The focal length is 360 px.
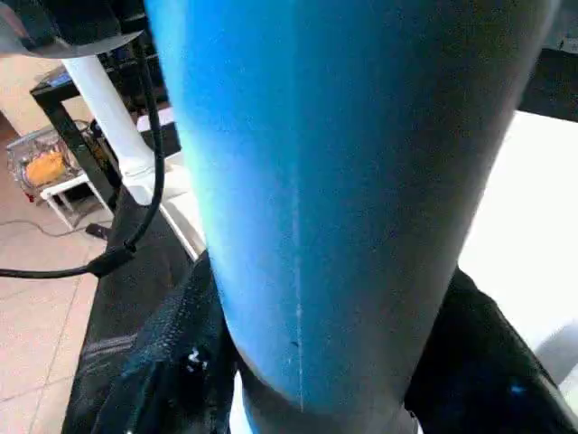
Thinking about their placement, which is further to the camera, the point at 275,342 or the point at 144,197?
the point at 144,197

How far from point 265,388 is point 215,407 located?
0.011 meters

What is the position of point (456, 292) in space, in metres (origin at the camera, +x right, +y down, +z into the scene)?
(0.037, 0.016, 0.078)

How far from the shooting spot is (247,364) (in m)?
0.075

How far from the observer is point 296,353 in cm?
6.4

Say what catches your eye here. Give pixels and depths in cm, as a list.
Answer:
- leg (343,180): 4.5 cm

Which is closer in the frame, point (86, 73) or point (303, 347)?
point (303, 347)

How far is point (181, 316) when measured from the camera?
0.071 metres

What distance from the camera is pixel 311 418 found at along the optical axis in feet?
0.241

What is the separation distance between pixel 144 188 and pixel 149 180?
1.3 centimetres

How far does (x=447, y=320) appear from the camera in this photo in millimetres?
74

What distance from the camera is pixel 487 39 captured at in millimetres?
37

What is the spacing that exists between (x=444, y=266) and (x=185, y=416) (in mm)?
52

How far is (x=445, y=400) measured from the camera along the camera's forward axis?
0.071 metres

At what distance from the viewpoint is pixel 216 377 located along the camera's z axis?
6.9 centimetres

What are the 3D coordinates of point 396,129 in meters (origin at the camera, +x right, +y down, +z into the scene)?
(0.013, -0.011, 0.041)

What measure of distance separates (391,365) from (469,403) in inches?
0.62
